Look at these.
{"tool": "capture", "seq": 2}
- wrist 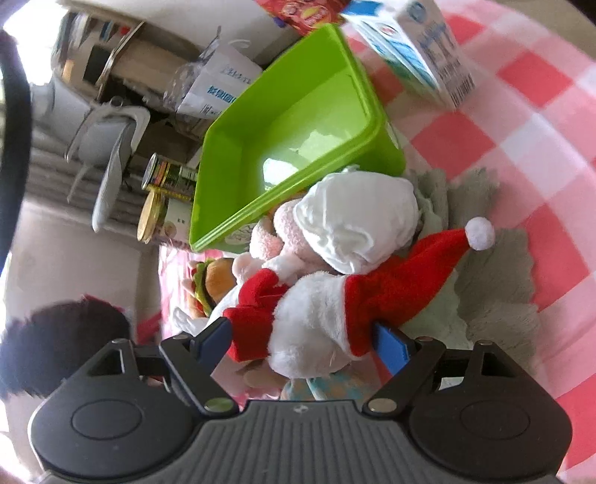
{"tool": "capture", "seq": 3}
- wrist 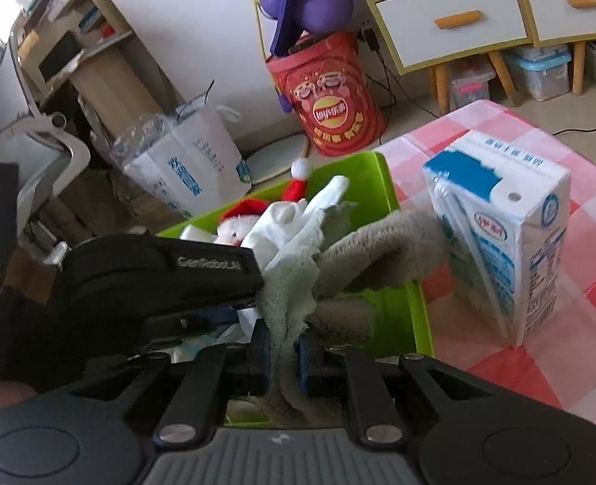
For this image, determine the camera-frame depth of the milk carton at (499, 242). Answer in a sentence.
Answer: The depth is 13.4 cm.
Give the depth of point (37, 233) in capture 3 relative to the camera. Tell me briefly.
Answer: About 113.6 cm.
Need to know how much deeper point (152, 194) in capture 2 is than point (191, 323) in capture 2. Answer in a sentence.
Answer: Point (152, 194) in capture 2 is farther by 12.6 cm.
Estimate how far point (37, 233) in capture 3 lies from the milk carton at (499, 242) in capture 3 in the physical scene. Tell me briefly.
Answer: Around 151.6 cm.
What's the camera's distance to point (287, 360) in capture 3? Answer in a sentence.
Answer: That's 12.1 cm.
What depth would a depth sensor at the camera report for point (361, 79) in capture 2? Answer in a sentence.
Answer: I'd say 17.4 cm.
